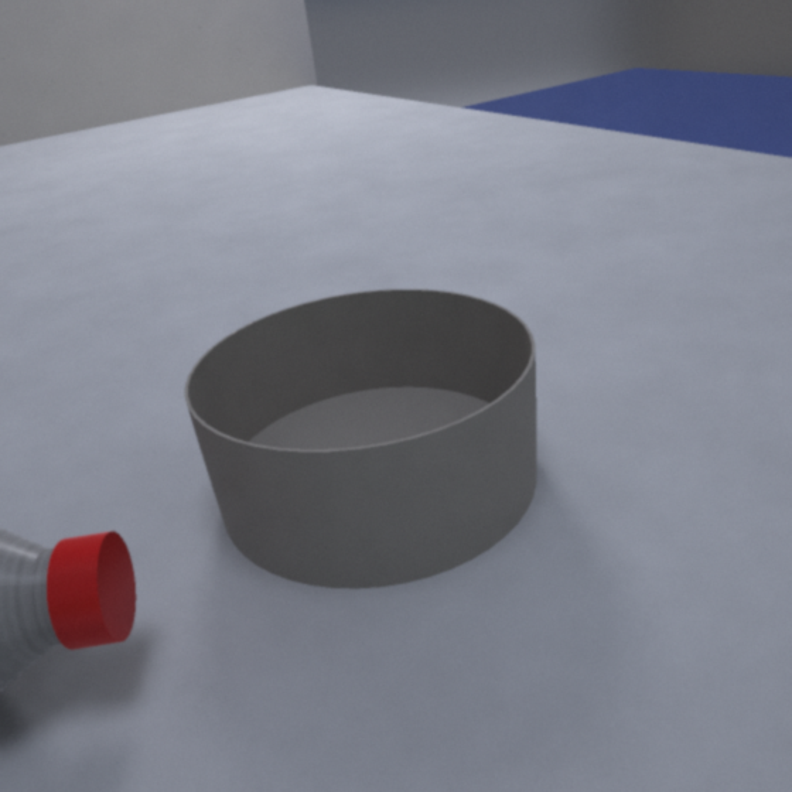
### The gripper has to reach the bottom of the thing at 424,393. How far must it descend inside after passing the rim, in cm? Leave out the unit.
5

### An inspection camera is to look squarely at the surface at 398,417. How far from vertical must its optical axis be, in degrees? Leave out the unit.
0

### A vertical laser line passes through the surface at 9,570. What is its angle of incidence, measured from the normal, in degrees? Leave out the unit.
36

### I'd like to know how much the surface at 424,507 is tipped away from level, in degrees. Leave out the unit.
89

